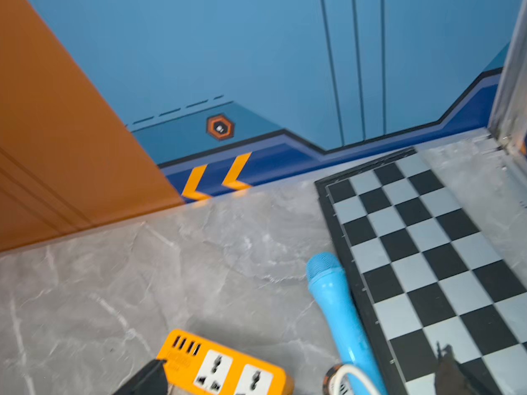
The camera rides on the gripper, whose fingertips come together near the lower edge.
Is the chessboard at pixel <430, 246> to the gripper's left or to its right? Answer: Right.
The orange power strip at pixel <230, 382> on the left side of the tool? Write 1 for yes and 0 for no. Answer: 1
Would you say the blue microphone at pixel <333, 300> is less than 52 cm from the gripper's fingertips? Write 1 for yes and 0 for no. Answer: 1
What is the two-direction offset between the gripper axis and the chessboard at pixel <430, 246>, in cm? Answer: 14.4 cm to the right; 8.6 cm down.
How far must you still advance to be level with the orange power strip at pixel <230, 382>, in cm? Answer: 12.5 cm.
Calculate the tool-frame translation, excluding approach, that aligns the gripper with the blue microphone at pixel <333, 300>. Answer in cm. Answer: 3.2 cm to the right; 13.0 cm down.
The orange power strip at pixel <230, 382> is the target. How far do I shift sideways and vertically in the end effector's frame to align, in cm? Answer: 7.6 cm to the left; 18.8 cm down.
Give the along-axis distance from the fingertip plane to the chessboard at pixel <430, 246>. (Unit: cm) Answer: 21.0 cm.
